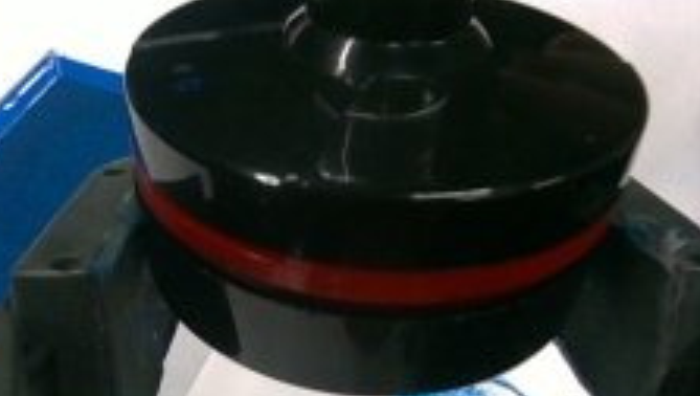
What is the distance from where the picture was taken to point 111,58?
0.909 ft

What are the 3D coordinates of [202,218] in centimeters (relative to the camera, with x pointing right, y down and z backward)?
(-1.6, 0.2, -7.4)

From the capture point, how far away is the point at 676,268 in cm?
7.6

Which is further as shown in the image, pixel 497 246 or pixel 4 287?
pixel 4 287

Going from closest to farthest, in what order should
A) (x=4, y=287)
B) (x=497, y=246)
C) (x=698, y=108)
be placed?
1. (x=497, y=246)
2. (x=4, y=287)
3. (x=698, y=108)

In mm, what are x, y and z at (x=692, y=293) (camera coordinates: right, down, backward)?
(37, 10, -75)

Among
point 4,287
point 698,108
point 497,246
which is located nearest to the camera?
point 497,246

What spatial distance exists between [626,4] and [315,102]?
260 millimetres

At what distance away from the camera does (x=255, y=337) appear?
76mm

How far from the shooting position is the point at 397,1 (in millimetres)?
78

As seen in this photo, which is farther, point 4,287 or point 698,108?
point 698,108

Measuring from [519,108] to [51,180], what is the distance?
0.18m

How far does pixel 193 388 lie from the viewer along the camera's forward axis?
0.603 feet

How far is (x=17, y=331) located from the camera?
2.74 inches

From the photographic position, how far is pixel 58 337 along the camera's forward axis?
72 millimetres

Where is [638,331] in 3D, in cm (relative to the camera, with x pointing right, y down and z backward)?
(3.4, 1.6, -8.0)

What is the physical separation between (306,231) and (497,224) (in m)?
0.02

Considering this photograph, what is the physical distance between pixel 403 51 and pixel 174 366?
13.7 cm

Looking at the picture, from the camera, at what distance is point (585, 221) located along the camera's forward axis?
7.6cm

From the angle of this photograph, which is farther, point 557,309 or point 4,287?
point 4,287

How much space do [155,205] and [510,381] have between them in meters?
0.14

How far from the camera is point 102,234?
0.08 meters

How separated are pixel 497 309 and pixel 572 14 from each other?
24.9 centimetres
